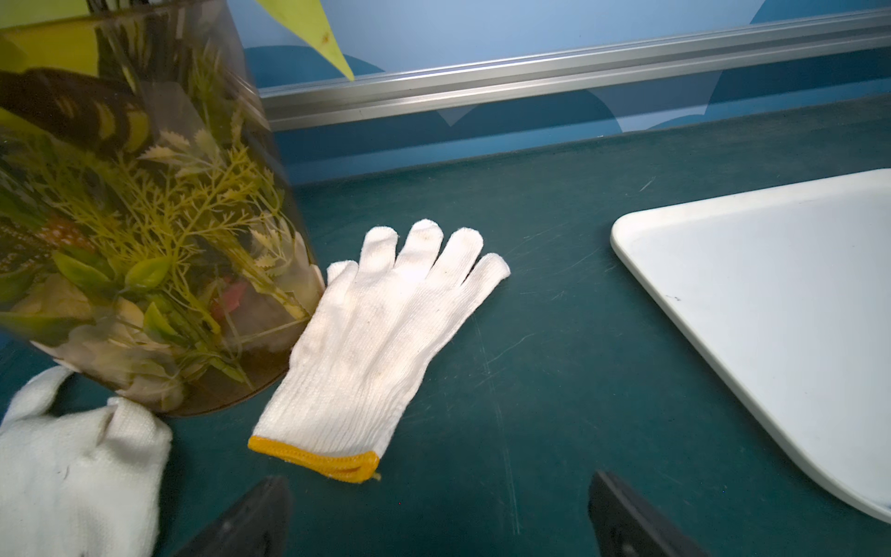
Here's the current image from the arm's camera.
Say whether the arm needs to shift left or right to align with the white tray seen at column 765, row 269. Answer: Going by the photo, right.
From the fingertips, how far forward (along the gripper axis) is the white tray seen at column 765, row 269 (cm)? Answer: Roughly 13.9cm.
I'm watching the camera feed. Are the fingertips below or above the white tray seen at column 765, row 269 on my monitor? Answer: The fingertips appear below the white tray seen at column 765, row 269 in the photo.
